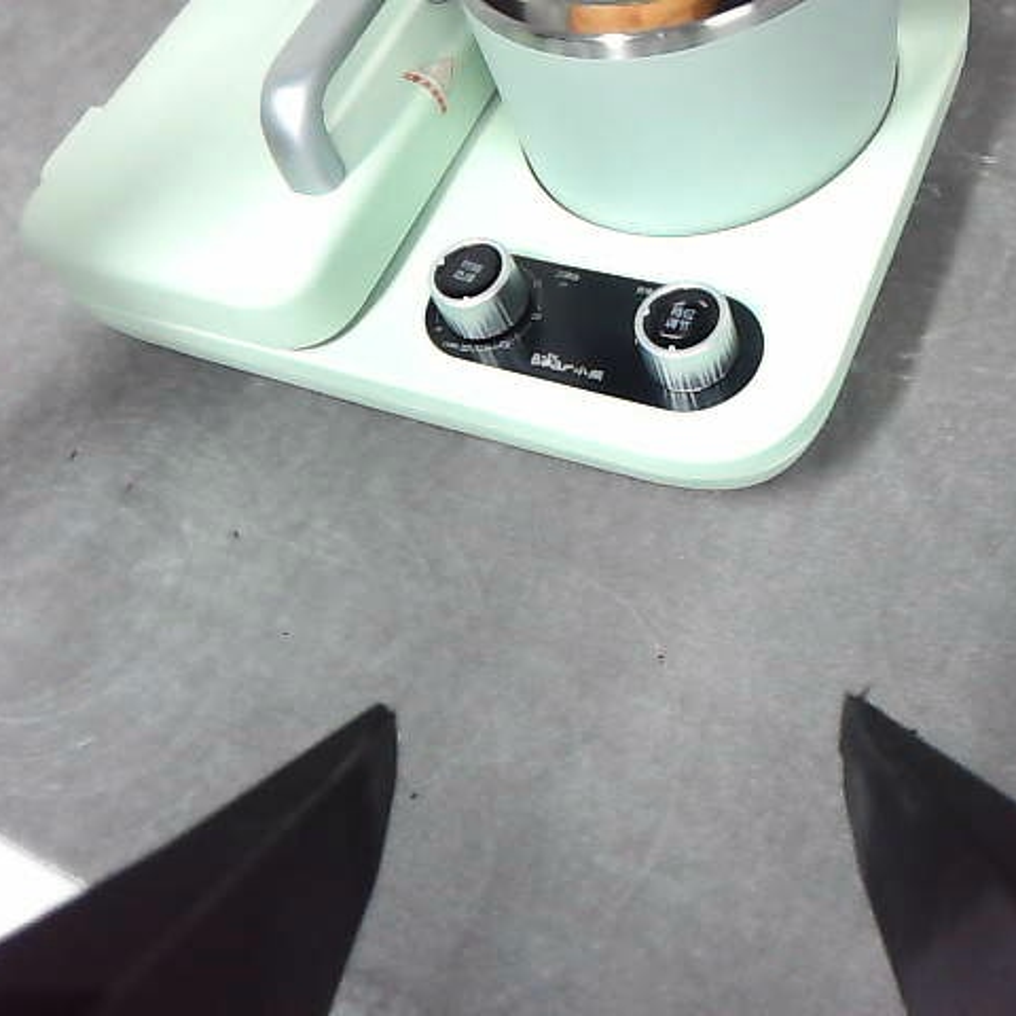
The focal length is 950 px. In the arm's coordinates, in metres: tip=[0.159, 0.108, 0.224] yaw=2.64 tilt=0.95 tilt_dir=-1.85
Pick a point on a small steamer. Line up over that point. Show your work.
Small steamer: at (684, 117)
Spot straight below the gripper: (808, 938)
Error right in the image ≈ -0.004 m
Error up in the image ≈ 0.234 m
Image right, in the arm's axes = (cos(yaw), sin(yaw)) = (cos(2.64), sin(2.64)) = (-0.877, 0.481)
Image up, in the arm's axes = (-sin(yaw), cos(yaw)) = (-0.481, -0.877)
Move = error right × image right + error up × image up = -0.004 × (-0.877, 0.481) + 0.234 × (-0.481, -0.877) = (-0.109, -0.207) m
Goal = tip + move = (0.159, 0.108) + (-0.109, -0.207) = (0.050, -0.099) m
Distance to move = √((-0.109)² + (-0.207)²) = 0.234 m
Lined up before moving (within 0.02 m)? 0.234 ≥ 0.02, so no
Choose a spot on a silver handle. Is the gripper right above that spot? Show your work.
Silver handle: at (314, 96)
Spot straight below the gripper: (808, 938)
Error right in the image ≈ -0.136 m
Error up in the image ≈ 0.269 m
Image right, in the arm's axes = (cos(yaw), sin(yaw)) = (cos(2.64), sin(2.64)) = (-0.877, 0.481)
Image up, in the arm's axes = (-sin(yaw), cos(yaw)) = (-0.481, -0.877)
Move = error right × image right + error up × image up = -0.136 × (-0.877, 0.481) + 0.269 × (-0.481, -0.877) = (-0.010, -0.301) m
Goal = tip + move = (0.159, 0.108) + (-0.010, -0.301) = (0.149, -0.193) m
Distance to move = √((-0.010)² + (-0.301)²) = 0.301 m
Lined up (within 0.02 m)? 0.301 ≥ 0.02, so no
